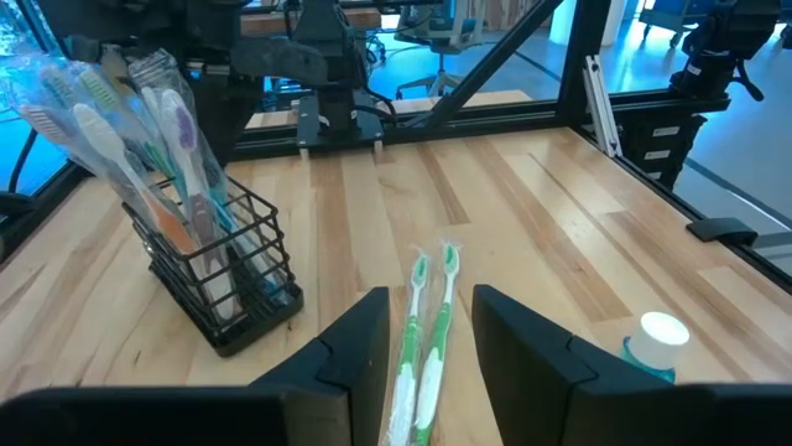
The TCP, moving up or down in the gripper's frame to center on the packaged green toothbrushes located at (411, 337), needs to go 13 cm down.
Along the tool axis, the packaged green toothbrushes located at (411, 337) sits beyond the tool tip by 16 cm.
